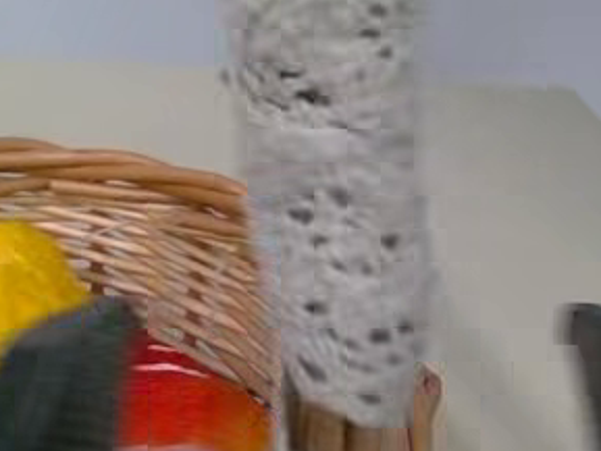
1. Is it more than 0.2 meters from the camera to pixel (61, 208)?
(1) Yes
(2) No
1
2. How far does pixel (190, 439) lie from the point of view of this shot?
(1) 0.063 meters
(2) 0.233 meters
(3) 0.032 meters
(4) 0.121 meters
2
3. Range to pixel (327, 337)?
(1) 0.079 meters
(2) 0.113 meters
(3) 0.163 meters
1
